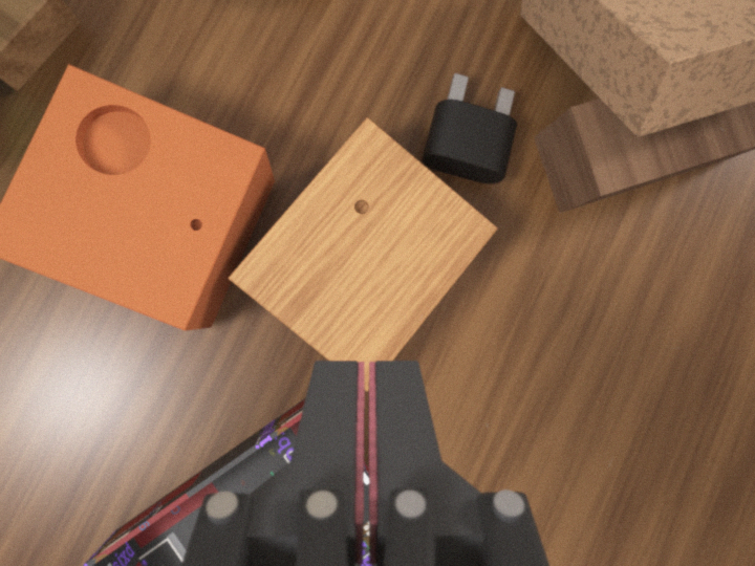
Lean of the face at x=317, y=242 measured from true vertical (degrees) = 90
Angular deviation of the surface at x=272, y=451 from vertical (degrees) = 90
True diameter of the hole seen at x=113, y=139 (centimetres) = 2.5
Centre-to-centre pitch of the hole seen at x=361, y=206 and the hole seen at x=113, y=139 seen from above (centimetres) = 8.9
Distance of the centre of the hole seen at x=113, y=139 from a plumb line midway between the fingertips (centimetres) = 11.1
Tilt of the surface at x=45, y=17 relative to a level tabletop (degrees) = 90
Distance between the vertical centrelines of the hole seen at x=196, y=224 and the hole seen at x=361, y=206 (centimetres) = 5.9
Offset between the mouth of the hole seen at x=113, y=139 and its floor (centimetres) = 0.6
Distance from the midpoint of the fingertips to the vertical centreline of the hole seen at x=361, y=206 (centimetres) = 5.6
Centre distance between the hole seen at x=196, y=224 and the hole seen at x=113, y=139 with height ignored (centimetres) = 4.1
